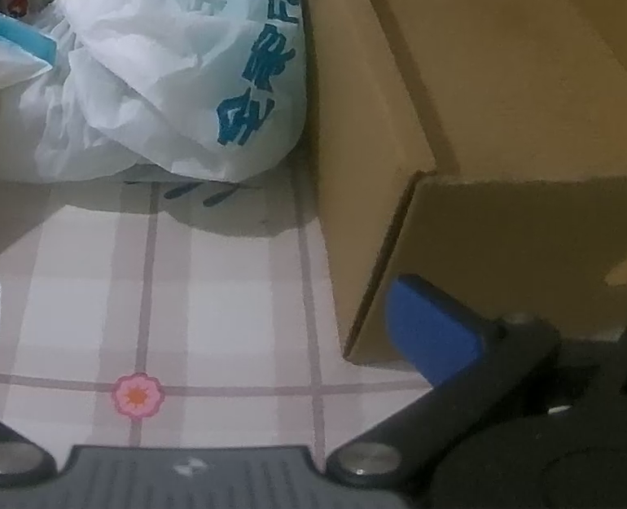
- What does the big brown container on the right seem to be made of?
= Cardboard
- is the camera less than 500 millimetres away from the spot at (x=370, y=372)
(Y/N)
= Y
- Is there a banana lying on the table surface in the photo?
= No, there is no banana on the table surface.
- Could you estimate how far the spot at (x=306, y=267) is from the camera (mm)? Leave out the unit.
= 262
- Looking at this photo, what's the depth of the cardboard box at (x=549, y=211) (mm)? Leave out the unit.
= 169
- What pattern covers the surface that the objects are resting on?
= It has a plaid pattern of crossing bands and lines, with a pink flower on it.
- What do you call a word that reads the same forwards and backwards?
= A palindrome
